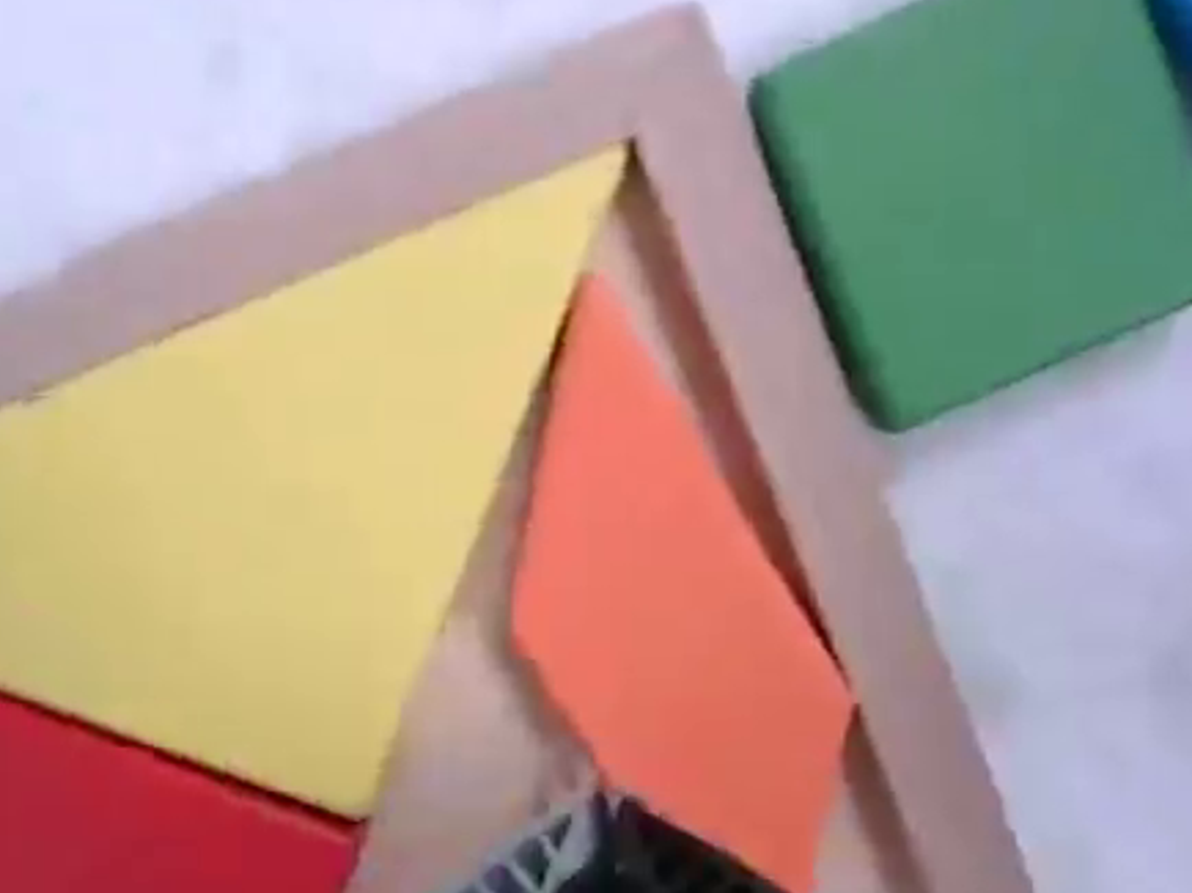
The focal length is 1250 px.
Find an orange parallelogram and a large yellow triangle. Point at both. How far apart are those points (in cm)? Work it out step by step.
Orange parallelogram: pixel (668, 641), depth ~ 11.9 cm
Large yellow triangle: pixel (240, 504), depth ~ 11.3 cm
Difference across the image ~ 4.1 cm
Depth difference = 11.9 - 11.3 = 0.6 cm
Total distance = sqrt(difference across the image**2 + depth difference**2) = sqrt(4.1**2 + 0.6**2) = 4.1 cm
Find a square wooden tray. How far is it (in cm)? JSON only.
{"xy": [902, 671], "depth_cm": 12.0}
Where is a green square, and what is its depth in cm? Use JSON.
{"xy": [984, 179], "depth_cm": 10.9}
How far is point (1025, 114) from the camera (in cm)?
10.8
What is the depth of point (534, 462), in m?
0.116
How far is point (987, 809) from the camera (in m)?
0.123
